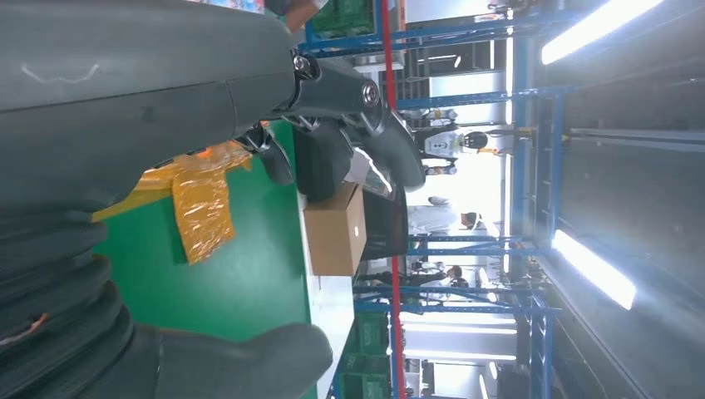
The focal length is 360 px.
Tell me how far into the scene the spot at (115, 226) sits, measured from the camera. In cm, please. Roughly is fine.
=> ~38 cm.
